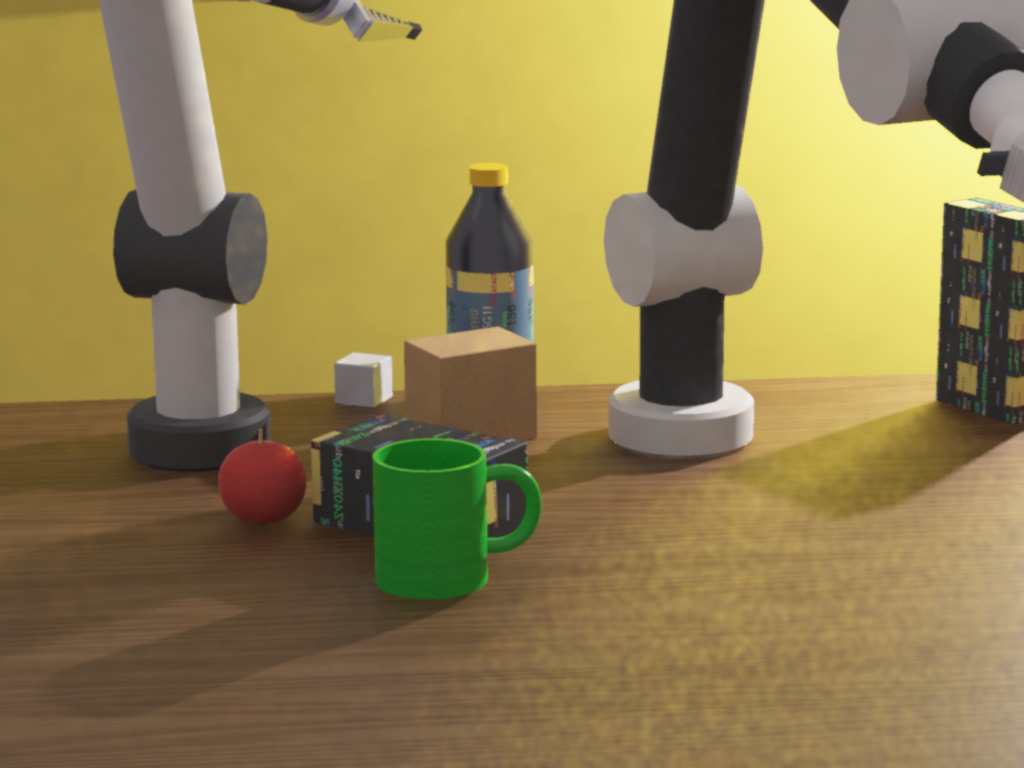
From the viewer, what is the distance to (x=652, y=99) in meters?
2.405

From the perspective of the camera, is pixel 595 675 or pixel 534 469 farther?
pixel 534 469

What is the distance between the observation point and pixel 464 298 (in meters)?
1.998

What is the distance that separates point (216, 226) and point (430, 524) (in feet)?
1.138

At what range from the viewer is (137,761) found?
1388 millimetres

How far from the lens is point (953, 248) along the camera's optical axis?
2.006 meters

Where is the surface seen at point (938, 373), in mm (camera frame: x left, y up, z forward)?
(-340, 8, 2043)

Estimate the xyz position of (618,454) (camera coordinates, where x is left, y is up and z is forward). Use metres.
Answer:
(-0.080, -0.053, 1.918)

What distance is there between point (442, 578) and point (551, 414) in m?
0.418

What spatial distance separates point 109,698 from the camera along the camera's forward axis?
4.832ft

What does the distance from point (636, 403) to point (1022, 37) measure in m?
0.489

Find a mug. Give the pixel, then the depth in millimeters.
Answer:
(439, 517), 1611 millimeters

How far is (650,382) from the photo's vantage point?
6.304ft

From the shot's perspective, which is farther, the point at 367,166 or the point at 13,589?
the point at 367,166

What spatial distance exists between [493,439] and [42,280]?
78.7cm

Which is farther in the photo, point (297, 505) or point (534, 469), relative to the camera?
point (534, 469)

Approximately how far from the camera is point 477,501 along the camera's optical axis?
162.5 cm

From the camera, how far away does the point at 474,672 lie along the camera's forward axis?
1.507 m
